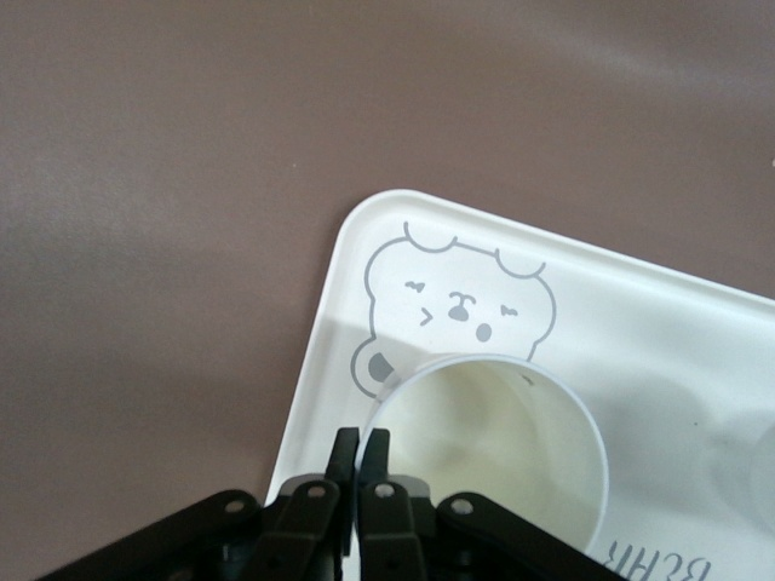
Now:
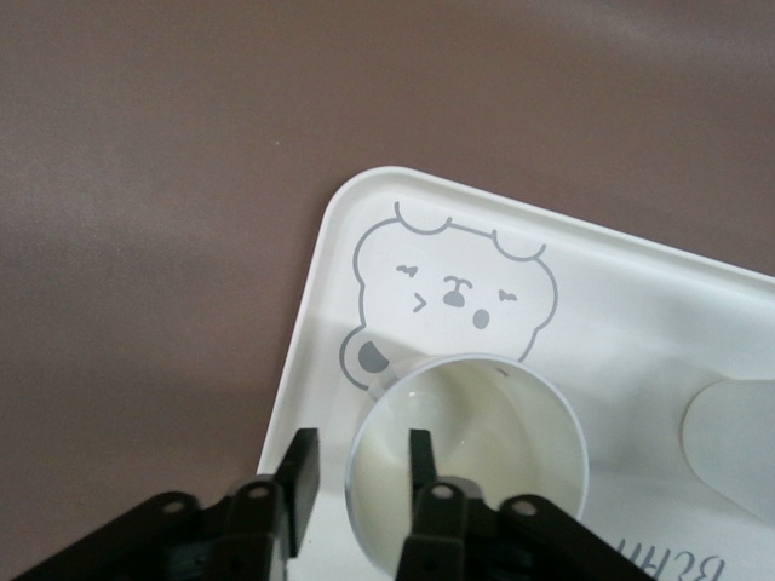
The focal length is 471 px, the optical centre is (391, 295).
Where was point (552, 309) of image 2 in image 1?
[551, 324]
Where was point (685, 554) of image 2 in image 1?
[674, 556]
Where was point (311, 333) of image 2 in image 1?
[325, 344]
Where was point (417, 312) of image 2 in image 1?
[423, 326]
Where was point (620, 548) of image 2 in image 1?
[610, 549]
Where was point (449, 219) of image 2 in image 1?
[455, 238]
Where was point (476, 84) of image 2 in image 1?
[482, 110]
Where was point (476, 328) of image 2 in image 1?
[479, 341]
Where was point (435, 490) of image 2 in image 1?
on the gripper
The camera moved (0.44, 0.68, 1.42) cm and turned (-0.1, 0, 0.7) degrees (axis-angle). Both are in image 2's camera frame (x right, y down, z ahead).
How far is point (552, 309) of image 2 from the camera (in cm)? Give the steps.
Match in image 1: (551, 324)
Lens distortion: small
Without the rotation = (551, 324) rotated by (0.1, 0, -0.7) degrees = (551, 321)
Disparity in y = 321 - 309 = 12 px
Pixels from centre = 321 - 295 = 26 px
Depth = (focal length * move down - pixels from centre * move ahead) / disparity = (471 * 0.68 - 26 * 1.42) / 12 = (320.28 - 36.92) / 12 = 283.36 / 12 = 23.6 cm
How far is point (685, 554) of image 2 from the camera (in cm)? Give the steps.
Match in image 1: (674, 556)
Lens distortion: small
Without the rotation = (674, 556) rotated by (0.1, 0, -0.7) degrees = (677, 551)
Disparity in x = 677 - 685 = -8 px, too small to triangulate
Depth ≈ 24.0 cm
